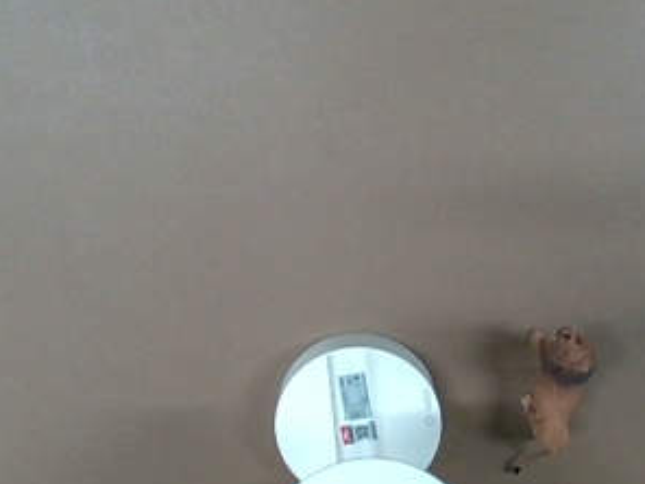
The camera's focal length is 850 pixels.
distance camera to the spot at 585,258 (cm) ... 59.9
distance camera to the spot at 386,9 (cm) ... 57.5
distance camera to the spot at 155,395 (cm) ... 62.1
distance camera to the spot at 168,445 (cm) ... 62.7
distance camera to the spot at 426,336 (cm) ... 61.0
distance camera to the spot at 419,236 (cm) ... 59.9
